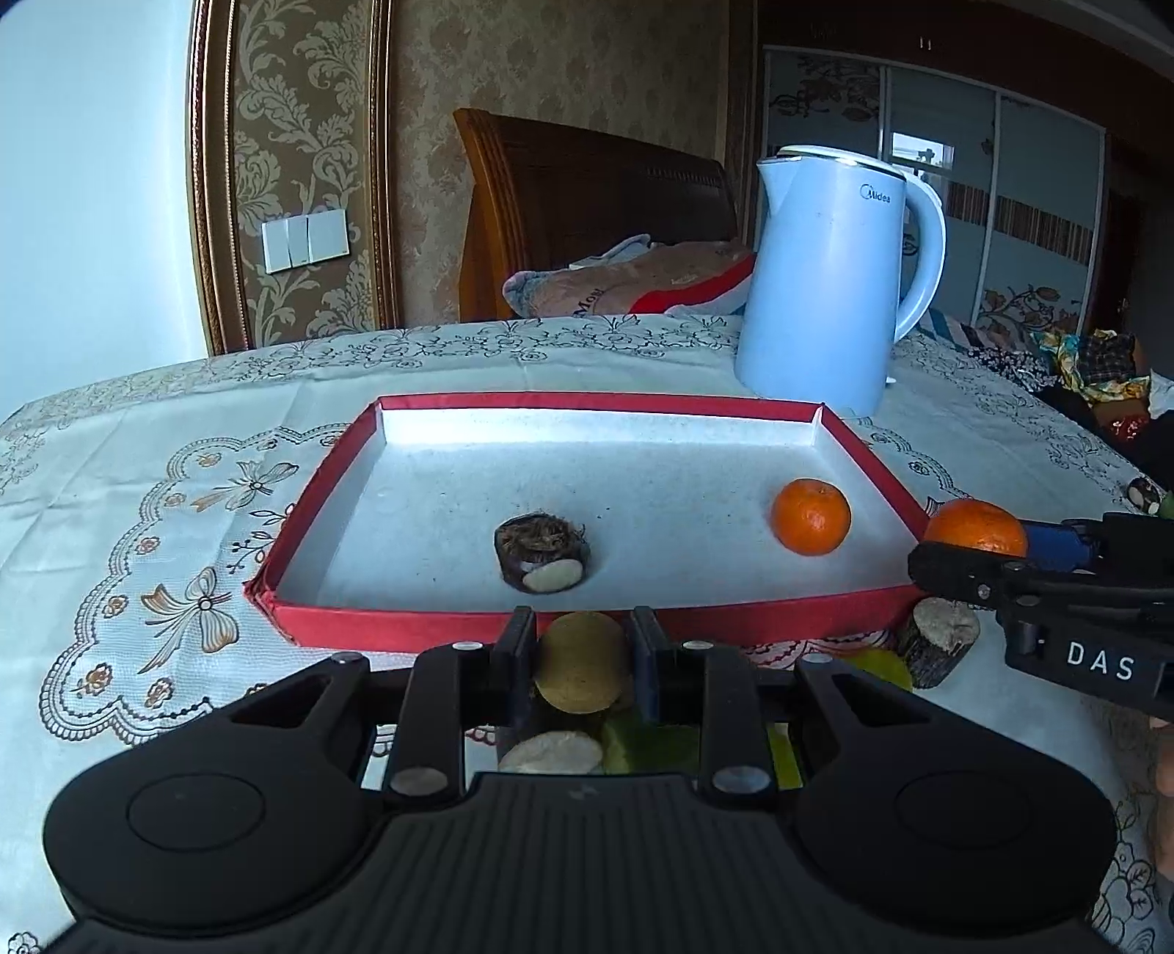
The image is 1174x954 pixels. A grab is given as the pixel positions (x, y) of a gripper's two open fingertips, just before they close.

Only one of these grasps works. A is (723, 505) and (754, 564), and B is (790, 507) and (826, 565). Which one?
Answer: B

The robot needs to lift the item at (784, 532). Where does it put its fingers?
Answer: [[752, 535], [856, 534]]

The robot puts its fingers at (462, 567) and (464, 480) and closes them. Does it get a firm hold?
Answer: No

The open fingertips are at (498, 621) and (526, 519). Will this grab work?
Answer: Yes

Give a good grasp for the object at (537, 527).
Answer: [[474, 567], [608, 566]]

